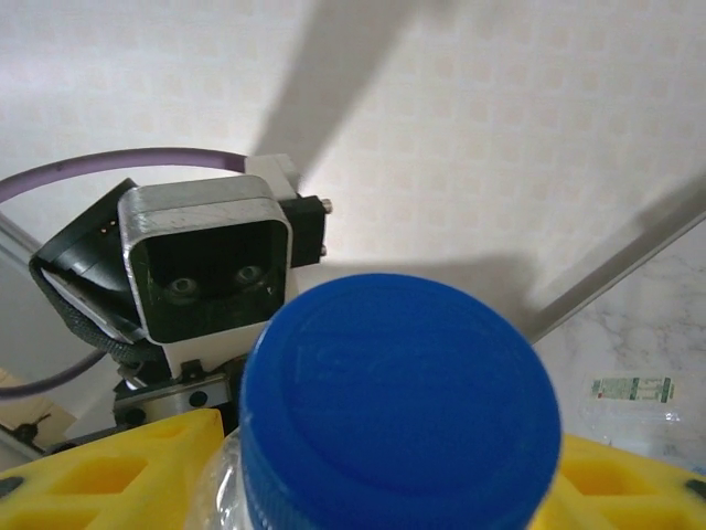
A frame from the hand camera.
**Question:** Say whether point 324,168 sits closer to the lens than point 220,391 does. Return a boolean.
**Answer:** false

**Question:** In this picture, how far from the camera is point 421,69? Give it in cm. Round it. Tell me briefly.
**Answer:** About 56 cm.

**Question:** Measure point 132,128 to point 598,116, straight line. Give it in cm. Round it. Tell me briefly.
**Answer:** Approximately 63 cm.

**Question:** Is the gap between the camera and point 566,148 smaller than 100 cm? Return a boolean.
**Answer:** true

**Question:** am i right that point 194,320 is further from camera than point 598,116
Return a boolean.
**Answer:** false

